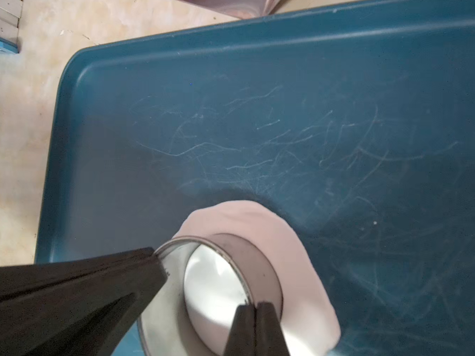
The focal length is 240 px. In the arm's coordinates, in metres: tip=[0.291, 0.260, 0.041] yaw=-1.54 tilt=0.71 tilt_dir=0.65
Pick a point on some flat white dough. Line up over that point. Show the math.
Flat white dough: pixel (300, 272)
Spot straight below the gripper: (271, 306)
Offset right in the picture: about 0.012 m
Offset up in the picture: about 0.015 m
Picture right, in the arm's axes = (cos(yaw), sin(yaw)) = (cos(-1.54), sin(-1.54)) = (0.031, -1.000)
Picture up, in the arm's axes = (-sin(yaw), cos(yaw)) = (1.000, 0.031)
Move = offset right * picture right + offset up * picture up = 0.012 * (0.031, -1.000) + 0.015 * (1.000, 0.031) = (0.015, -0.012) m
New position = tip + move = (0.291, 0.260) + (0.015, -0.012) = (0.306, 0.248) m
Length of the move = sqrt(0.015^2 + (-0.012)^2) = 0.019 m
Lined up before moving (within 0.02 m)? 0.019 < 0.02, so yes
